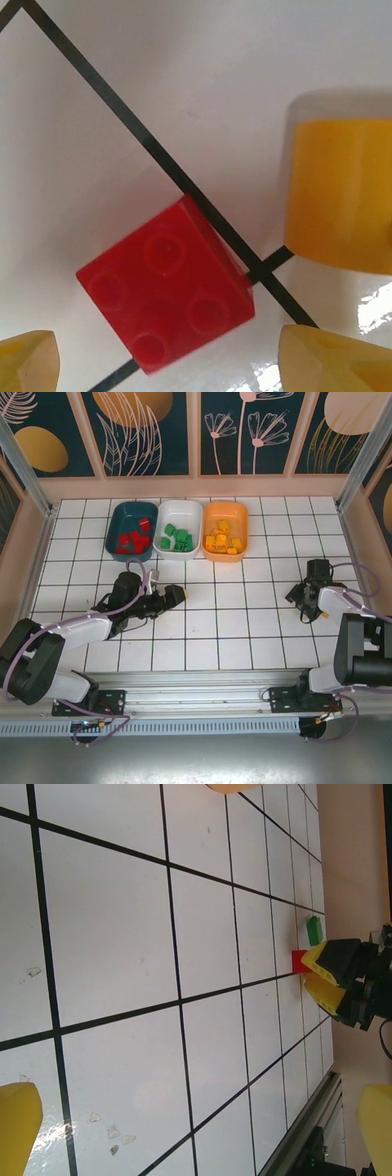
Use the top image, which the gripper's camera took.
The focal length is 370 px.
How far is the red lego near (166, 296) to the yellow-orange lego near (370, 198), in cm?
4.9 centimeters

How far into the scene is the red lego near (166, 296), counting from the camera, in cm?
8.4 centimeters

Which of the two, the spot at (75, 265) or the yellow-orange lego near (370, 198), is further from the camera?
The spot at (75, 265)

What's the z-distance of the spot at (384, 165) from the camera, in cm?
8.0 centimeters

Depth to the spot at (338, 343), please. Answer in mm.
80 millimeters

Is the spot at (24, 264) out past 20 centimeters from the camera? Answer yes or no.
No

